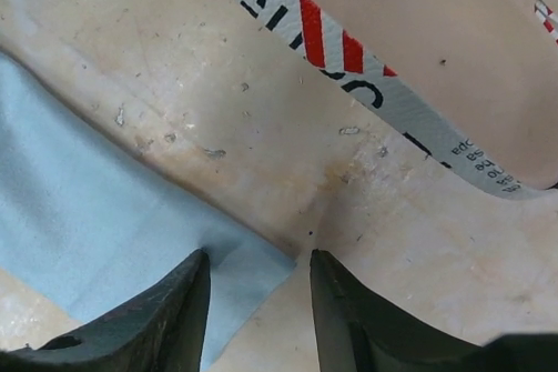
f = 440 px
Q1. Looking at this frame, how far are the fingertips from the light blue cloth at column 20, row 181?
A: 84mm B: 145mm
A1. A

